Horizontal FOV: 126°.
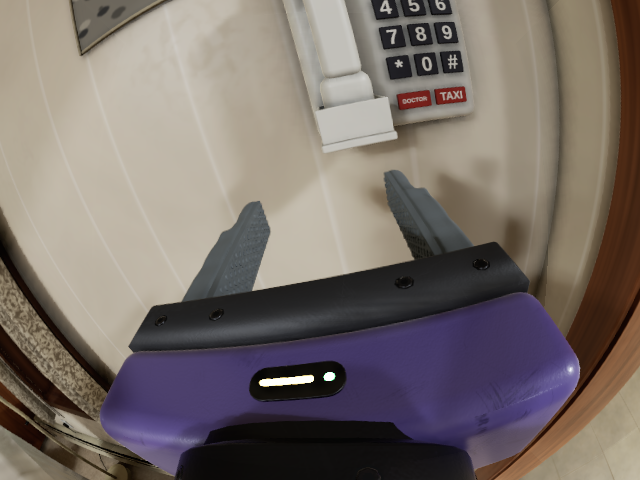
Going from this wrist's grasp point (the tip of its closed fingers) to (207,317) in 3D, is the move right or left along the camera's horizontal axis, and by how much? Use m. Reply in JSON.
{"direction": "left", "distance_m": 0.034}

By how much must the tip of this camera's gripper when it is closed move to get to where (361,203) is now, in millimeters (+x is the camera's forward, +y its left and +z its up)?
(201, -53, 25)

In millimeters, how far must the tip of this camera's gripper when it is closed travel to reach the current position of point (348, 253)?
249

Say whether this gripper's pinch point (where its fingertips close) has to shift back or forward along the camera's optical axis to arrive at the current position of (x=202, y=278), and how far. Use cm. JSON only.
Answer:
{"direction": "back", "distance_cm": 7.0}

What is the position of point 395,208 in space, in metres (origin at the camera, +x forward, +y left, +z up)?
(0.154, -0.041, 0.017)

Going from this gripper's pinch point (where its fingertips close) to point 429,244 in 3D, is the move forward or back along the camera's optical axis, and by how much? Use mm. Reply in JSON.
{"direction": "back", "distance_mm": 87}

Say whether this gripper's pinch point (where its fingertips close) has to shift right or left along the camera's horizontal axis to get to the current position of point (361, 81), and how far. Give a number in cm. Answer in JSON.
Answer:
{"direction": "right", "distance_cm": 3.4}

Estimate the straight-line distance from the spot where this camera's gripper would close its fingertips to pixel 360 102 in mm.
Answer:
111

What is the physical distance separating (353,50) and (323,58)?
0.028 meters

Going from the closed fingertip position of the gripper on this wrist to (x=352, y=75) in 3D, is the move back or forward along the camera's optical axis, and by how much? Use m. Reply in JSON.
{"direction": "forward", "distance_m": 0.045}

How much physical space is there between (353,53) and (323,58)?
27 millimetres

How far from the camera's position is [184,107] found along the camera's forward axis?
31.8 cm

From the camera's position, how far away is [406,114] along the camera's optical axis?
0.288m

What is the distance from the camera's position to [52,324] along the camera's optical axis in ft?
1.819

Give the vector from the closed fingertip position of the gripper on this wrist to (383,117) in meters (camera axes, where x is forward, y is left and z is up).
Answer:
(0.053, -0.053, 0.085)

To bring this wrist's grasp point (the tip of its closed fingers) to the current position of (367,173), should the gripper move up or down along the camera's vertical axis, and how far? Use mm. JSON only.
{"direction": "up", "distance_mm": 62}

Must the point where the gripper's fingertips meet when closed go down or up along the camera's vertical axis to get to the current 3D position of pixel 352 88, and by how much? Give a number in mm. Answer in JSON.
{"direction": "up", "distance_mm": 111}

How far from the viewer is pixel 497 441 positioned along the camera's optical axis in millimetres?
41

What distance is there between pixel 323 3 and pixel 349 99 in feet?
0.308

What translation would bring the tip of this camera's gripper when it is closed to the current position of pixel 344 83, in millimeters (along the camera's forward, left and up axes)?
(47, -19, 115)
